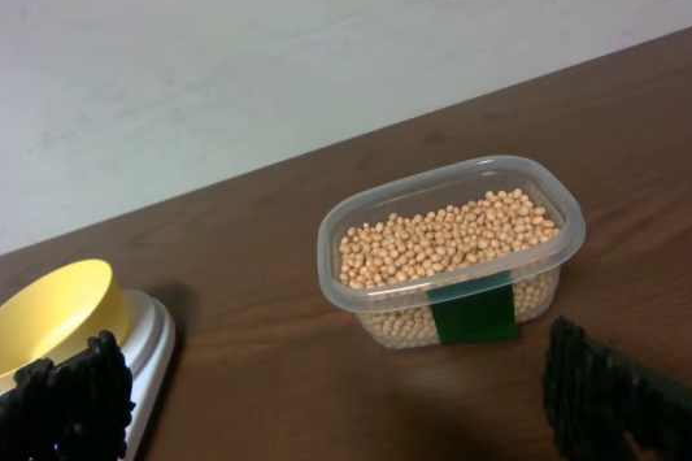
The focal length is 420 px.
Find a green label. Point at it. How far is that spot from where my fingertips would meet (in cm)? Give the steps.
Where the fingertips would meet: at (326, 379), depth ≈ 9.5 cm
Green label: at (474, 317), depth ≈ 25.1 cm
Forward = object depth - fingertip depth = 25.1 - 9.5 = 15.6 cm
Right of the fingertips ≈ 8.8 cm
Down from the fingertips ≈ 2.0 cm
Distance = √(forward² + right² + down²) = √(15.6² + 8.8² + 2.0²) = 18.0 cm
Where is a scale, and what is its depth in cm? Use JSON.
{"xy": [147, 346], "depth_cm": 33.2}
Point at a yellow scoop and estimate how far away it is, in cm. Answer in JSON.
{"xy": [69, 305], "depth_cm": 36.7}
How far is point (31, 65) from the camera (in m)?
0.541
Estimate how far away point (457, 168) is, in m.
0.310
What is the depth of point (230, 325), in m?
0.369
